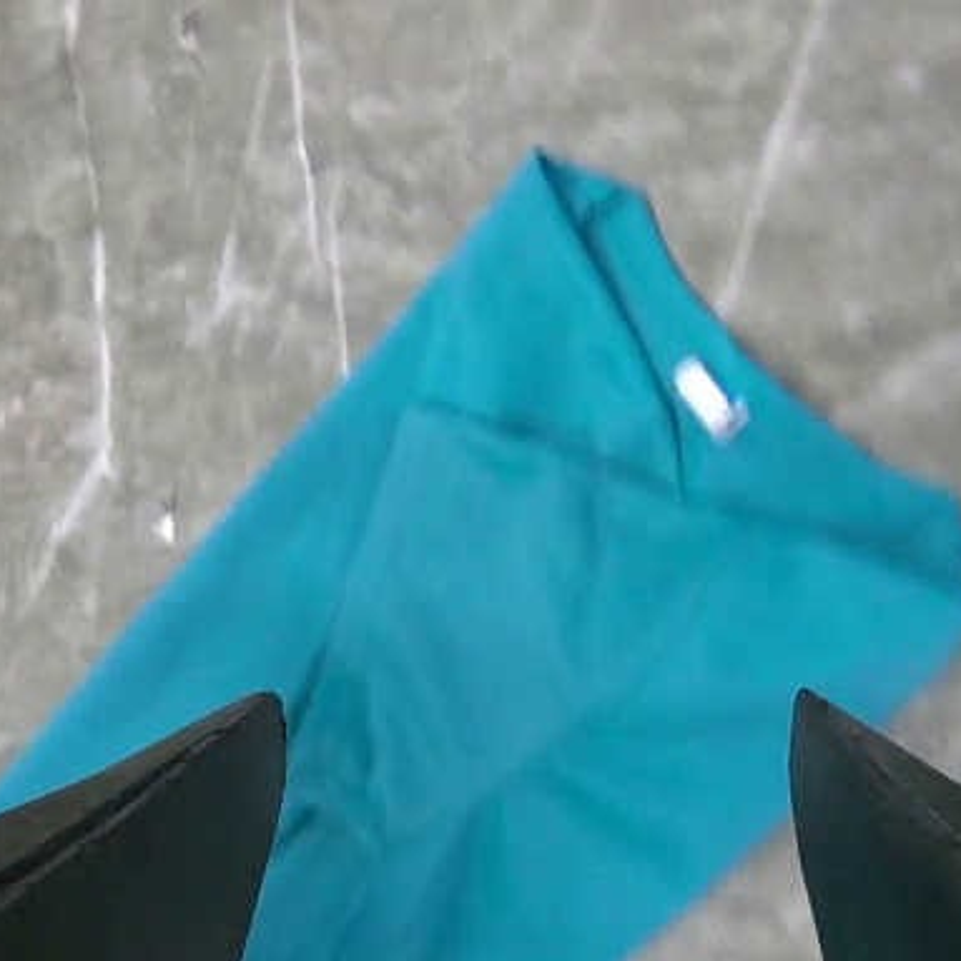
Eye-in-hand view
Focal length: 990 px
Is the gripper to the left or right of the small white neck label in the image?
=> left
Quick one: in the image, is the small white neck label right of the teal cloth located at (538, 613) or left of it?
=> right
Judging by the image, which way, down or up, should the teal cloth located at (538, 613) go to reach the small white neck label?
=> up
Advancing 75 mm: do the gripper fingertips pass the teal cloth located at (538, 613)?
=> no
